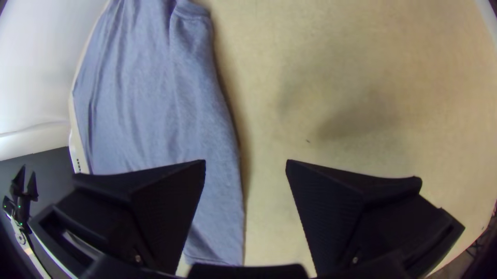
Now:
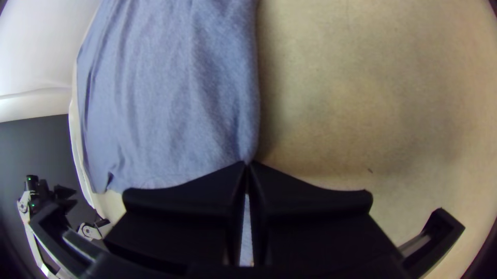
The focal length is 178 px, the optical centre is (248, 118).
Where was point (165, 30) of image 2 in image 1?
[152, 64]
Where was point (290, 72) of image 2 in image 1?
[239, 83]
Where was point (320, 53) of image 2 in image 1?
[256, 66]
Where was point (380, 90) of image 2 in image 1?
[303, 83]
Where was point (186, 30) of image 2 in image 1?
[168, 62]
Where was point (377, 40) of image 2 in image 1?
[297, 46]
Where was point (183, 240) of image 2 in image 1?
on the gripper
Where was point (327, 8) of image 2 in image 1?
[259, 32]
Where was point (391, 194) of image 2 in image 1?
[335, 160]
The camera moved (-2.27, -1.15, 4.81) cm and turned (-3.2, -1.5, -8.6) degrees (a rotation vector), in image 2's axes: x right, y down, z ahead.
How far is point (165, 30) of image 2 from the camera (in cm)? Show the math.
Match in image 1: (152, 64)
Lens distortion: too large to triangulate
Depth ≈ 14.1 cm
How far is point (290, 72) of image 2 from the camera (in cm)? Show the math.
Match in image 1: (239, 83)
Lens distortion: small
Without the rotation = (239, 83) rotated by (3.2, 1.5, 8.6) degrees = (250, 72)
Parallax in x = 250 - 290 = -40 px
Pixels from centre = 250 - 248 = 2 px
Depth = (focal length × move right - pixels from centre × move ahead) / parallax = (178 × (-2.27) - 2 × 4.81) / (-40) = (-404.06 - 9.62) / (-40) = -413.68 / (-40) = 10.3 cm
